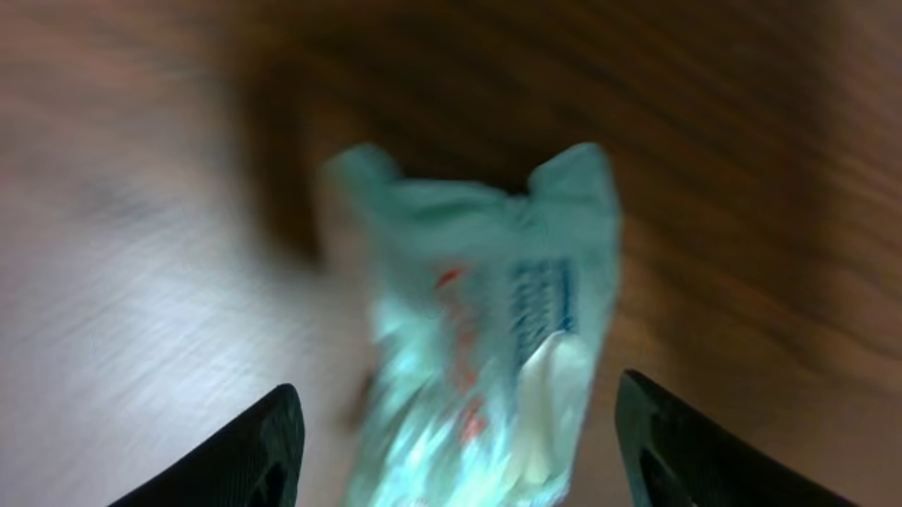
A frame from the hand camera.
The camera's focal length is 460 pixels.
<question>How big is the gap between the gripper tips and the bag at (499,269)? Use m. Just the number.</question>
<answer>0.048</answer>
